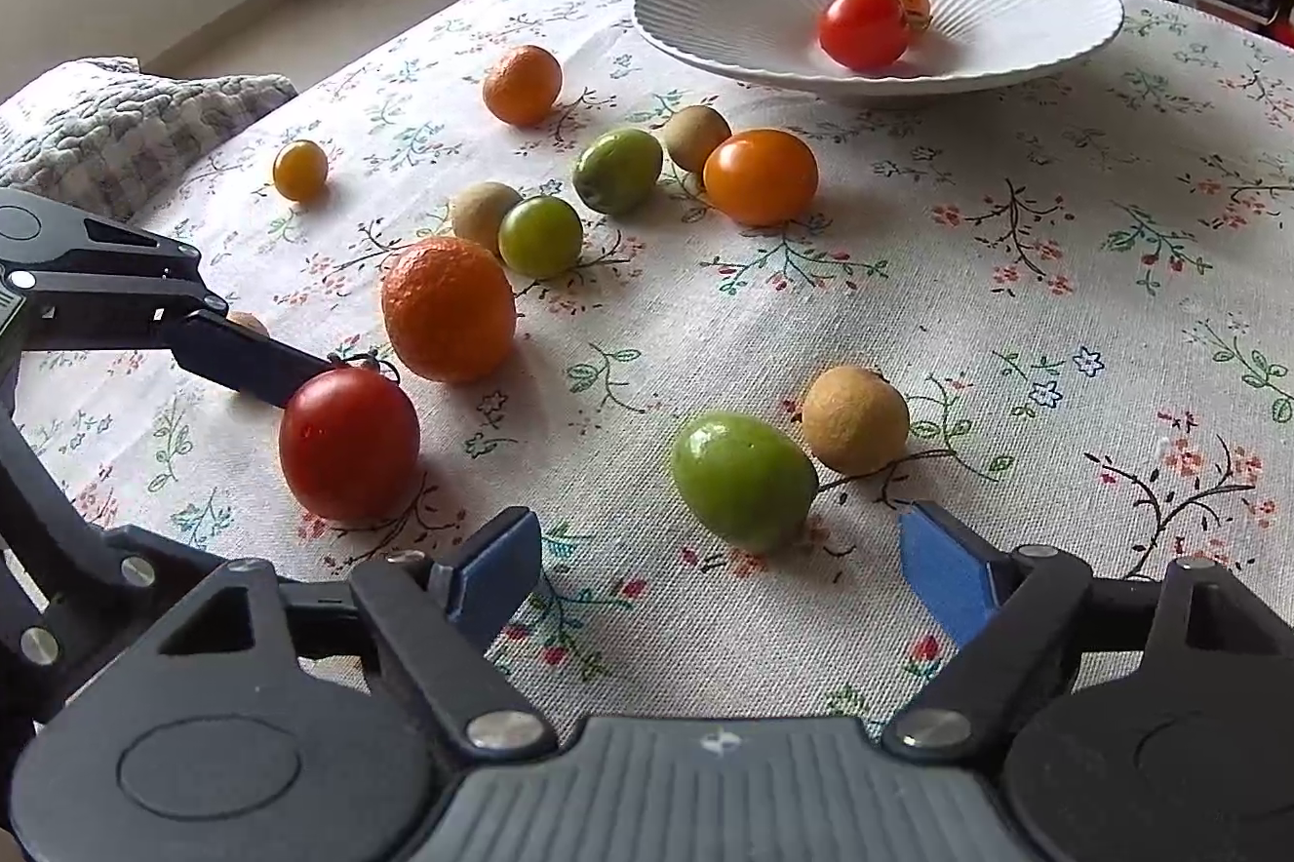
The estimated width of the green fruit near column 744, row 480 is 3.4 cm.
The segment joining the green fruit near column 744, row 480 and the tan fruit near column 855, row 419 has a length of 3.0 cm.
The width across the tan fruit near column 855, row 419 works out to 2.5 cm.
Out of the green fruit near column 744, row 480 and the grey cushion, closest to the camera is the green fruit.
